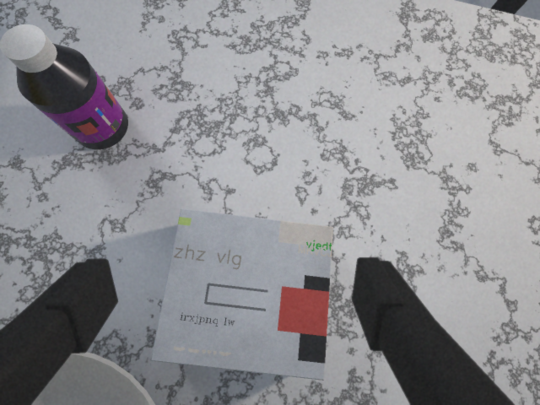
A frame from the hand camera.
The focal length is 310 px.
**Question:** How much left-right adjustment before the fingers are lined up with the bottle in centimetres?
**Answer:** left 14.5cm

**Question:** How far is the surface at (497, 319) laterally from where the fingertips are in centimetres?
**Answer:** right 22.7cm

**Question:** How far left or right should I steer the arm to line up with the surface at (343, 66) in centimetres?
**Answer:** right 10.0cm

**Question:** If the gripper were to line up with the surface at (222, 51), would it shift left or right?
**Answer:** left

**Question:** how far ahead of the gripper tips is the bottle along its axis
Answer in centimetres.
**Answer:** 17.7cm

